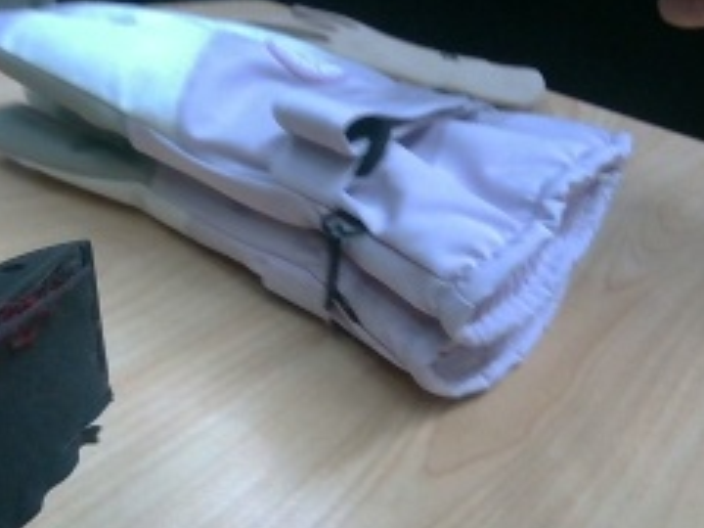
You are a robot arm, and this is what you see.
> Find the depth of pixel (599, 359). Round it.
approx. 8 in
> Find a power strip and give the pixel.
No power strip in view, so I can't say.
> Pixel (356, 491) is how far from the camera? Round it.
approx. 6 in
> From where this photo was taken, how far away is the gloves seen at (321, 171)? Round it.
approx. 7 in
